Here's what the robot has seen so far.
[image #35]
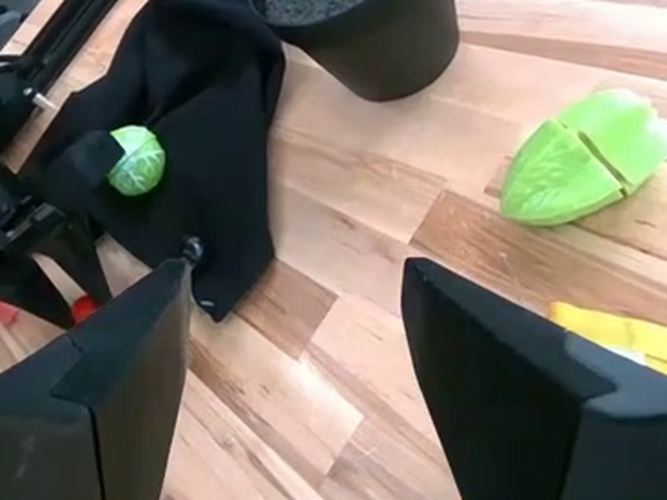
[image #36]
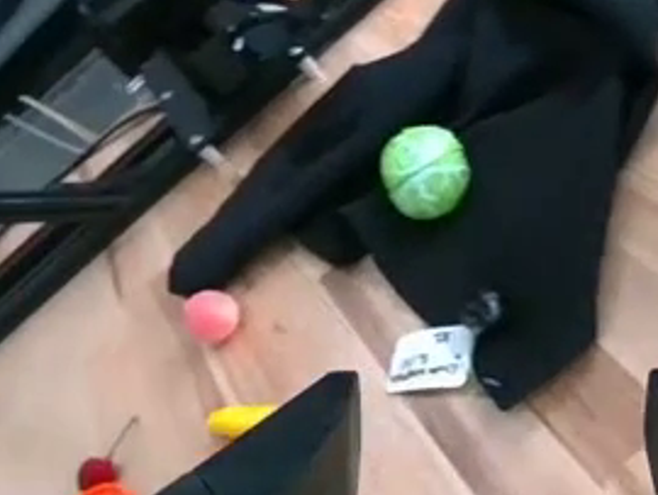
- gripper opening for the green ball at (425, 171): 50 mm
